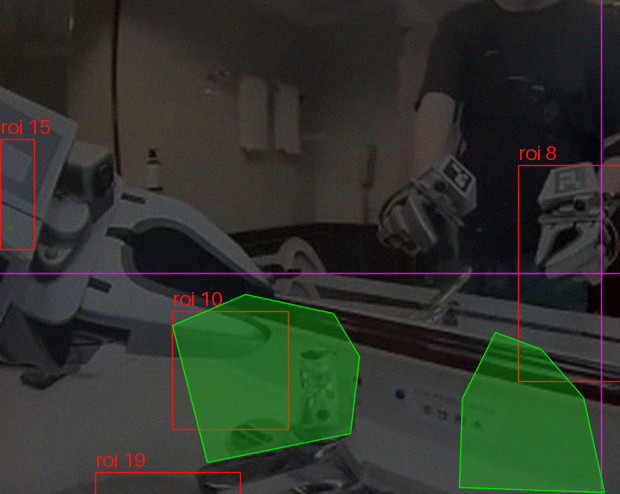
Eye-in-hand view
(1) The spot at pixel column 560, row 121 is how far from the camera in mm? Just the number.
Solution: 649
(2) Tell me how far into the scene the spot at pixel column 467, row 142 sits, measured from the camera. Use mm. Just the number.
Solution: 798
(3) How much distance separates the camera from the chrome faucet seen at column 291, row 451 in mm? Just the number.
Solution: 241
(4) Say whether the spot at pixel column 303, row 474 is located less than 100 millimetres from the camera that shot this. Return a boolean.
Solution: False
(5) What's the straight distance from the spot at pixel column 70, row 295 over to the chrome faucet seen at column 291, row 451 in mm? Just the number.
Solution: 187
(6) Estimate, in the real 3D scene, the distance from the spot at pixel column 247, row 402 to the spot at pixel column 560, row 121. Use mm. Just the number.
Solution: 826
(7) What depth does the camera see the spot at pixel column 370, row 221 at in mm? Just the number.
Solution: 2008
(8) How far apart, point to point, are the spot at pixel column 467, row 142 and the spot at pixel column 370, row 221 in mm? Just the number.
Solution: 1216
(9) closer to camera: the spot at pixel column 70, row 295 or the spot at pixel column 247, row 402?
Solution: spot at pixel column 70, row 295
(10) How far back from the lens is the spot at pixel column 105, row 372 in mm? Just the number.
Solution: 539
